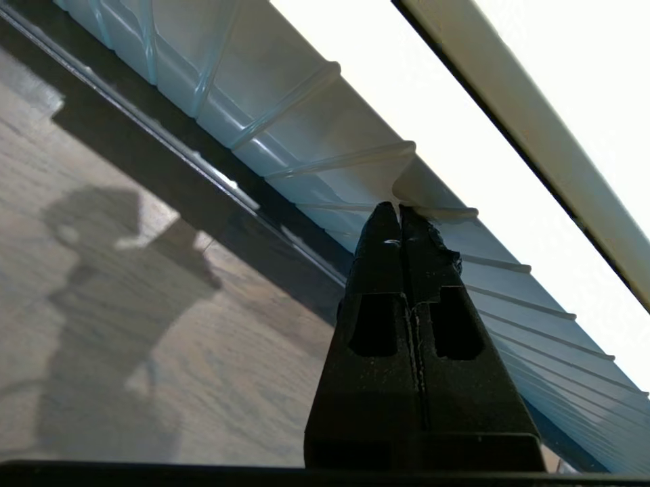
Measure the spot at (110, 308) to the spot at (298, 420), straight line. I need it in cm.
25.7
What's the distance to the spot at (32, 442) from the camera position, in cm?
44.9
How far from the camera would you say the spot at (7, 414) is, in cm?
44.3
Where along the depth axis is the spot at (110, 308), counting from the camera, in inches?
18.7
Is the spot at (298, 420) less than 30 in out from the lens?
yep
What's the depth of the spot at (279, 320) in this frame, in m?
0.541
